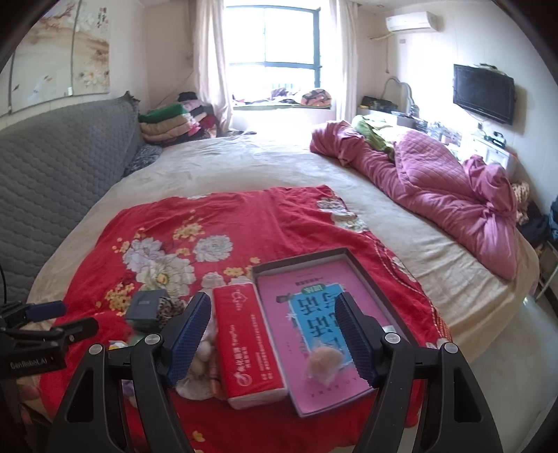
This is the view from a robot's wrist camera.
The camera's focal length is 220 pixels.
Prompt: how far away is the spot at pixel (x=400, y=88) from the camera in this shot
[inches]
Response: ~91.5 inches

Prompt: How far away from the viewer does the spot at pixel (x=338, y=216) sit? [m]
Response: ~0.632 metres

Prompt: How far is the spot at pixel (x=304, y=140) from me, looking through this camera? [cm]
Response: ~148.6 centimetres

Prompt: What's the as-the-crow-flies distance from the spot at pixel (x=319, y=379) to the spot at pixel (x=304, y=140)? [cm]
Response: ~154.8 centimetres

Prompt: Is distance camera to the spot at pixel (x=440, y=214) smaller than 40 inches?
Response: yes

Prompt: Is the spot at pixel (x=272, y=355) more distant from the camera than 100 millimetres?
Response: yes

